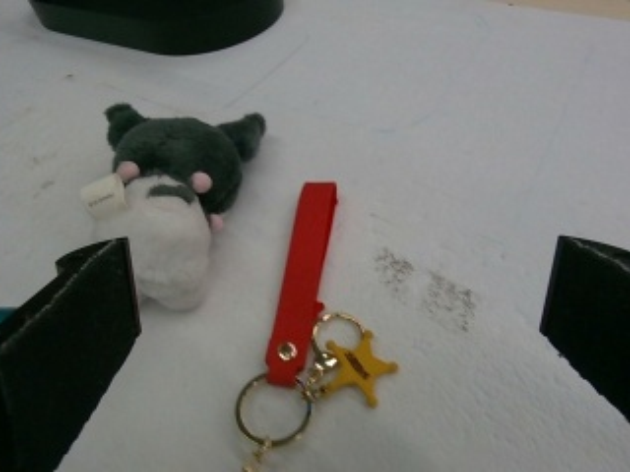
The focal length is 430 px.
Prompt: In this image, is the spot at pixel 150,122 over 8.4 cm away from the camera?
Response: yes

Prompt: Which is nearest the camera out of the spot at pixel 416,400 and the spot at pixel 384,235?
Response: the spot at pixel 416,400

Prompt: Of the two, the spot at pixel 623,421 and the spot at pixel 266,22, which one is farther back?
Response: the spot at pixel 266,22

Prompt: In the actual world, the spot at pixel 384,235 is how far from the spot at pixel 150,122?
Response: 13.1 cm

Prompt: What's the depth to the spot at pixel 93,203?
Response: 16.7 cm

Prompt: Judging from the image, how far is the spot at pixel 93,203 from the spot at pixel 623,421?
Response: 21.4 cm

